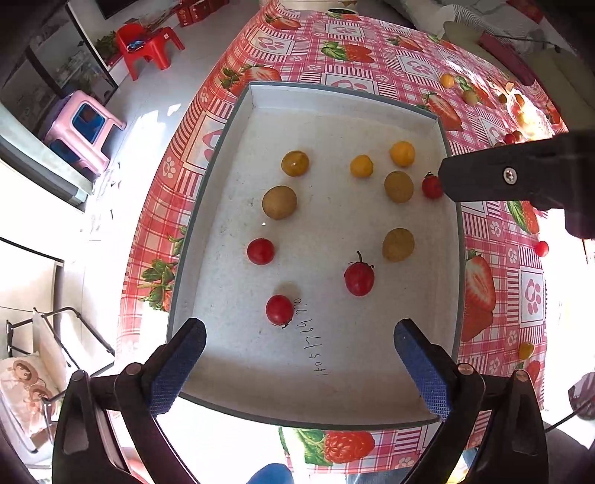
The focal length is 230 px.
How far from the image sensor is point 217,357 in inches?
6.21

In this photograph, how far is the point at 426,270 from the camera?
0.17 meters

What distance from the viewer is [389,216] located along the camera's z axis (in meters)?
0.18

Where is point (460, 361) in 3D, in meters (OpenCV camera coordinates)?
(0.149, 0.099, 0.157)

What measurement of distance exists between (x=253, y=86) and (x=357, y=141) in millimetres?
122

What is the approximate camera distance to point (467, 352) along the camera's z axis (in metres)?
0.16

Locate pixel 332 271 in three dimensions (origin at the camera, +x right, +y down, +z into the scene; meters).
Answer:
(0.025, 0.013, 0.173)

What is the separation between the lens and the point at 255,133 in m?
0.20

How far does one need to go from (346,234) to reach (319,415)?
0.14 metres

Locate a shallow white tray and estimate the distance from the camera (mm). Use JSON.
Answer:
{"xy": [372, 380], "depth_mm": 153}

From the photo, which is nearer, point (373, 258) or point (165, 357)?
point (165, 357)

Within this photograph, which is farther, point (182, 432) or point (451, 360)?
point (182, 432)

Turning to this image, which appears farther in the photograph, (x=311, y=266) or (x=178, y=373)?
(x=311, y=266)

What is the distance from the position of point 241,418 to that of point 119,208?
3.575ft

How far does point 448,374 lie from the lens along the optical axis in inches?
2.40

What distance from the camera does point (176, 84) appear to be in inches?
39.52

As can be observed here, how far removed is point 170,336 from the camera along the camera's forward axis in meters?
0.13

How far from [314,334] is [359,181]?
0.438ft
